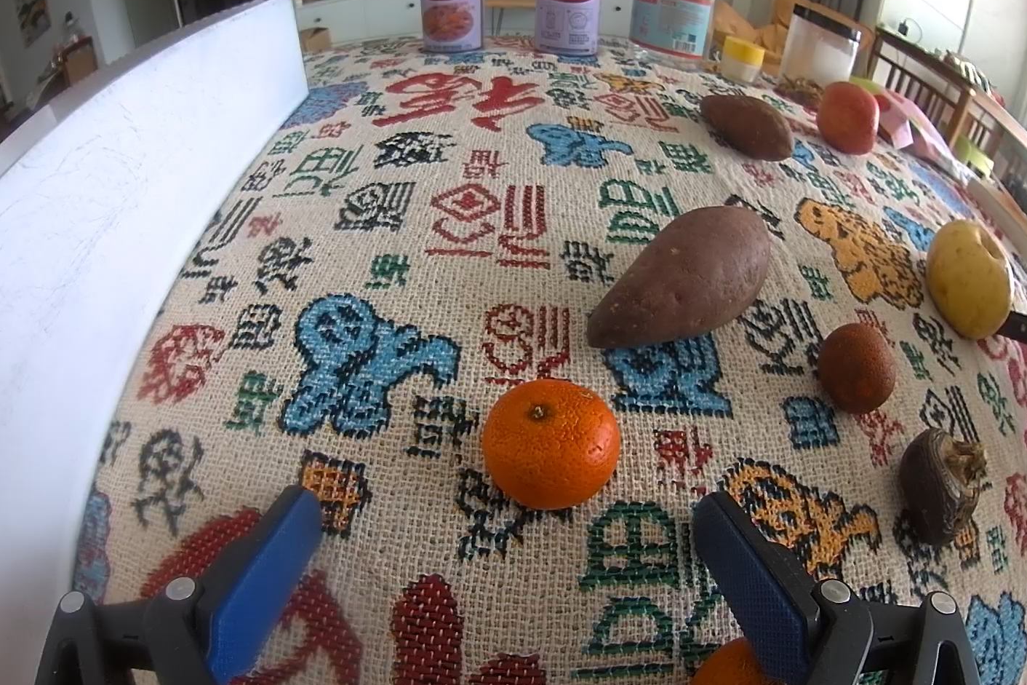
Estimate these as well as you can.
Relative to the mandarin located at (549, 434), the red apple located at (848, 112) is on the right in the image.
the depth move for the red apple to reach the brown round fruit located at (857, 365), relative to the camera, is closer
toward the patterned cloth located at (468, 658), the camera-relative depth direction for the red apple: closer
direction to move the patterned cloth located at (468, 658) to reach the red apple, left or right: right
